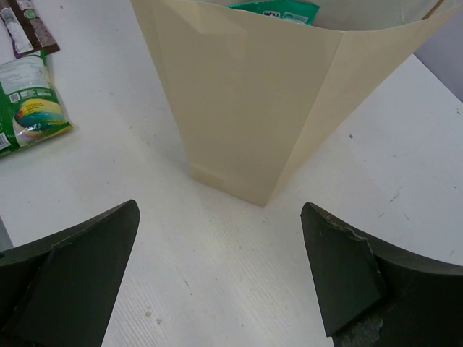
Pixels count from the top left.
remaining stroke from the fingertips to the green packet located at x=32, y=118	21.5 centimeters
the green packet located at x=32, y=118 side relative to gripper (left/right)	left
